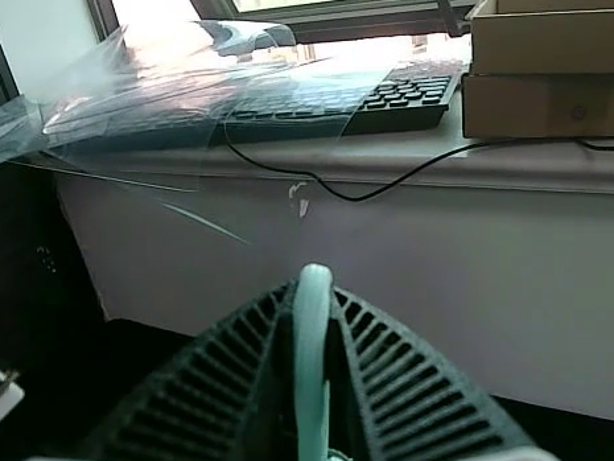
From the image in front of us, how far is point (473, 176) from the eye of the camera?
535mm

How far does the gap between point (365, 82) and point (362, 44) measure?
0.374 m

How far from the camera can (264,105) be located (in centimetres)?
68.3

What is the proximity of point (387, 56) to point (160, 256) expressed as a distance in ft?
1.344

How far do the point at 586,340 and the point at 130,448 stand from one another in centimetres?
56.4

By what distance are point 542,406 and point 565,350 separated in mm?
77

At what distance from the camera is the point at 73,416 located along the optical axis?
764 millimetres

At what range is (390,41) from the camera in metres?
1.006

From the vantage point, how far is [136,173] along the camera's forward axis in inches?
28.49

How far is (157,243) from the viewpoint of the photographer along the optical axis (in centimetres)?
81.4

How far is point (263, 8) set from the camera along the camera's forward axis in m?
1.162

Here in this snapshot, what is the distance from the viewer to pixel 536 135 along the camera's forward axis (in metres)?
0.525

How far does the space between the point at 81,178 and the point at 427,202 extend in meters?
0.502

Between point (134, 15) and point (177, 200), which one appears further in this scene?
point (134, 15)

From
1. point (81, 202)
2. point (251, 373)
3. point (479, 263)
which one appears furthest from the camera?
point (81, 202)

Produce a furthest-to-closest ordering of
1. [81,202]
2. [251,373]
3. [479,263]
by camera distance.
[81,202] > [479,263] > [251,373]

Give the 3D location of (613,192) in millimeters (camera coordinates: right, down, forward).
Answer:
(260, -32, 488)

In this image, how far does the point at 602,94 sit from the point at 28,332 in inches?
31.94

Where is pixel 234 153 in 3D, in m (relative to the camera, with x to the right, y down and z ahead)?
(-0.079, -0.084, 0.655)

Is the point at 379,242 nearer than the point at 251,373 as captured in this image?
No

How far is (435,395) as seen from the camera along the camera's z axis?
9.8 centimetres

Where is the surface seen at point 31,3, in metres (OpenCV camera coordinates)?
(-0.402, -0.333, 0.897)

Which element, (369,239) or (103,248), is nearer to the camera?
(369,239)
